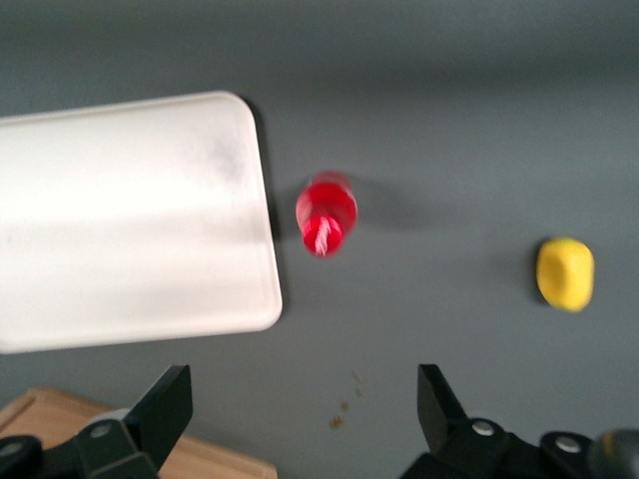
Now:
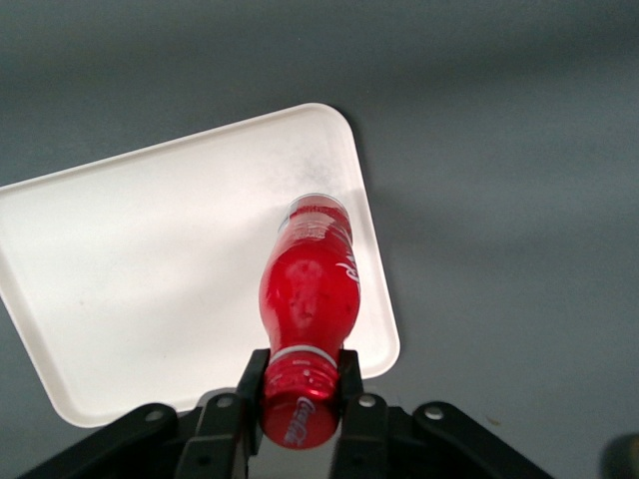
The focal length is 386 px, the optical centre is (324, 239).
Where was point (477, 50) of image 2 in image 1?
[362, 68]
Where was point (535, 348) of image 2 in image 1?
[395, 319]
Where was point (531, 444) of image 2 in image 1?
[387, 400]
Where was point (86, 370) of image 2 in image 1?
[9, 300]
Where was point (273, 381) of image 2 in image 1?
moved
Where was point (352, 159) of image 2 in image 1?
[255, 143]
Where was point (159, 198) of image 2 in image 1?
[88, 155]
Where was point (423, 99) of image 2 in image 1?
[317, 102]
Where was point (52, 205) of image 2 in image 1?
out of view
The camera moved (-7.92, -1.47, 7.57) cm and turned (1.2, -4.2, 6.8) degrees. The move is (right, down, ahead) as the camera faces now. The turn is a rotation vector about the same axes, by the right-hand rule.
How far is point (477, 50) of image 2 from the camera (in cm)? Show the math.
Match in image 1: (362, 68)
Lens distortion: small
Corrected for the turn = (362, 68) rotated by (-1.2, 4.2, -6.8) degrees = (370, 71)
Parallax in x = 370 - 477 = -107 px
Pixels from centre = 370 - 324 = 46 px
Depth = (focal length × move right - pixels from centre × move ahead) / parallax = (386 × (-7.92) - 46 × 7.57) / (-107) = (-3057.12 - 348.22) / (-107) = -3405.34 / (-107) = 31.8 cm
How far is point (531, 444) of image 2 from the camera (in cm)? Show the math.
Match in image 1: (387, 400)
Lens distortion: small
Corrected for the turn = (387, 400) rotated by (-1.2, 4.2, -6.8) degrees = (437, 402)
Parallax in x = 437 - 531 = -94 px
Pixels from centre = 437 - 324 = 113 px
Depth = (focal length × move right - pixels from centre × move ahead) / parallax = (386 × (-7.92) - 113 × 7.57) / (-94) = (-3057.12 - 855.41) / (-94) = -3912.53 / (-94) = 41.6 cm
